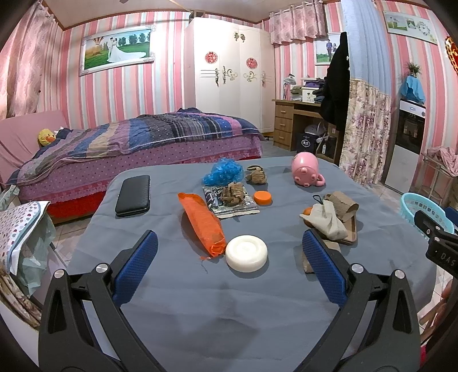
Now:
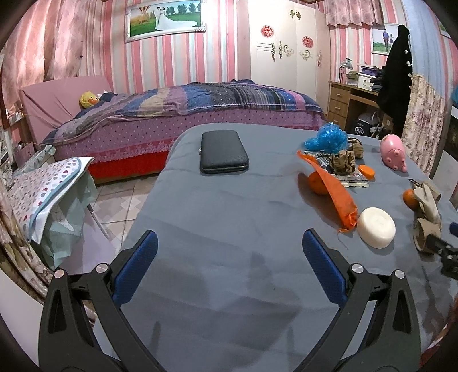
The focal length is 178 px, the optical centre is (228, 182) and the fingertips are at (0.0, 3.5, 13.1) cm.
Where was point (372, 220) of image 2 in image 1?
[238, 247]
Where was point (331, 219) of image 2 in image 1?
[201, 249]
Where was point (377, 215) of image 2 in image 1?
[245, 242]
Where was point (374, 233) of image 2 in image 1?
[236, 259]
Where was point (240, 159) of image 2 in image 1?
[143, 203]
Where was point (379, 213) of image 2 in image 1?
[247, 239]
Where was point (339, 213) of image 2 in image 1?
[203, 243]
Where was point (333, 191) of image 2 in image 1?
[199, 225]
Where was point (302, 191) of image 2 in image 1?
[184, 225]
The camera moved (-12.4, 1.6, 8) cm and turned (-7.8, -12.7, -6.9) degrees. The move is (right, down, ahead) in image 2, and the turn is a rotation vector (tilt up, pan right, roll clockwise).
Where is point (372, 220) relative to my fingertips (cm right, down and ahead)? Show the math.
In image 1: (238, 247)
Lens distortion: too large to triangulate
Depth ≈ 16.4 cm
Right of the camera ≈ 18.1 cm
Down from the camera ≈ 4.8 cm
From the fingertips = (right, down, depth) - fingertips = (18.1, 4.8, 16.4) - (0.0, 3.5, 13.1) = (18.1, 1.3, 3.3) cm
If I closed now, would that point be between the fingertips? no
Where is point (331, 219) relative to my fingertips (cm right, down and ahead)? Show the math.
In image 1: (201, 249)
Lens distortion: too large to triangulate
Depth ≈ 19.4 cm
Right of the camera ≈ 13.0 cm
Down from the camera ≈ 4.8 cm
From the fingertips = (right, down, depth) - fingertips = (13.0, 4.8, 19.4) - (0.0, 3.5, 13.1) = (13.0, 1.3, 6.3) cm
If I closed now, would that point be between the fingertips? no
